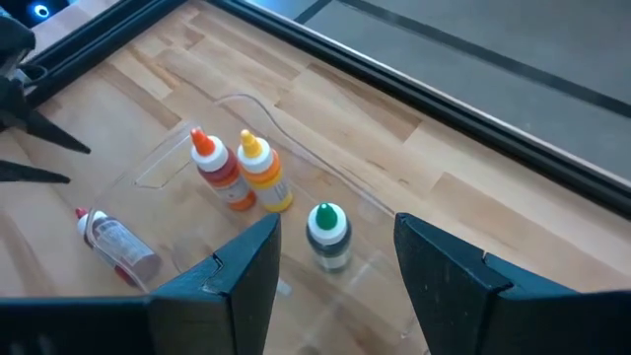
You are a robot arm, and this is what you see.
Query: Suppose the green-capped bottle at (328, 235) gets carried past the orange-capped bottle at (219, 170) to its far side. Would it go left or right across the image?
Options: right | left
Result: left
Query: Excluding the object nearer the right edge of the view, which one remains, the orange-capped bottle at (219, 170) or the green-capped bottle at (328, 235)?
Options: the orange-capped bottle | the green-capped bottle
Result: the orange-capped bottle
Query: Which has less clearance from the photo's top edge, the orange-capped bottle at (219, 170) or the green-capped bottle at (328, 235)?
Options: the green-capped bottle | the orange-capped bottle
Result: the orange-capped bottle
